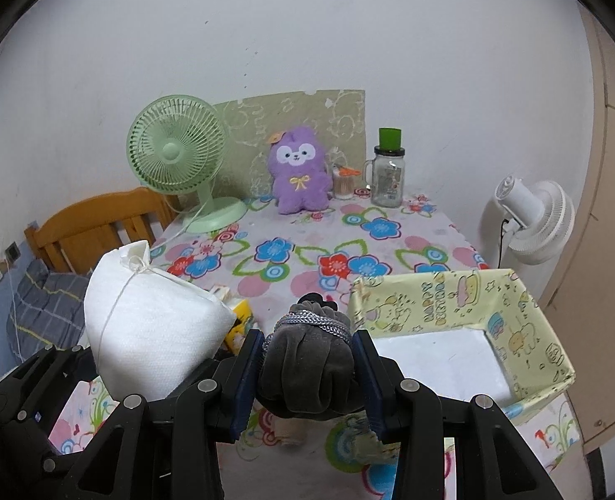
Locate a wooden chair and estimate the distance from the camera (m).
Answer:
[98,220], 0.679 m

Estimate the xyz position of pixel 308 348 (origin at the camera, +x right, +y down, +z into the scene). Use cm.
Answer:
(0.0, 4.0, 9.9)

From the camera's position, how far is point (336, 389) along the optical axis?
92 millimetres

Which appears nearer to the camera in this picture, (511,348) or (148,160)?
(511,348)

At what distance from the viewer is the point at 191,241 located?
21.20 inches

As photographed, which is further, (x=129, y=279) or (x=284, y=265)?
(x=284, y=265)

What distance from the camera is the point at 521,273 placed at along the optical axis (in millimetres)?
899

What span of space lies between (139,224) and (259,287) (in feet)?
1.956

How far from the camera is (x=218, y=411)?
65 millimetres

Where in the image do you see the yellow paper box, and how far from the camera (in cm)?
[521, 316], 19.2 cm

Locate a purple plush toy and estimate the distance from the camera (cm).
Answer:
[299,170], 56.4 cm

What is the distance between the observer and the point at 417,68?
512 millimetres

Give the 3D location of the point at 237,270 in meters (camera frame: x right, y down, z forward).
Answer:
(-0.122, 0.034, 0.431)

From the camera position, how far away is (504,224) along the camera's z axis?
0.601 meters

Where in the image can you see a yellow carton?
[239, 320]

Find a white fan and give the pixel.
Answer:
(534, 220)

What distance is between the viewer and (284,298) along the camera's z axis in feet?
1.188

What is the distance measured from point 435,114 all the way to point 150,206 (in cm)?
87.2

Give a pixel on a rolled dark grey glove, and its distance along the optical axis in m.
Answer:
[310,370], 0.091 m

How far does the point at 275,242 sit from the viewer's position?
49.0cm

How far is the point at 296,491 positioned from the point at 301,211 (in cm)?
54.5

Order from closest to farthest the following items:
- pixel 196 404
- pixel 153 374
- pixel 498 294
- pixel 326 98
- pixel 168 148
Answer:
pixel 196 404 < pixel 153 374 < pixel 498 294 < pixel 168 148 < pixel 326 98

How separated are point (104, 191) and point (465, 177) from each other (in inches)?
46.98
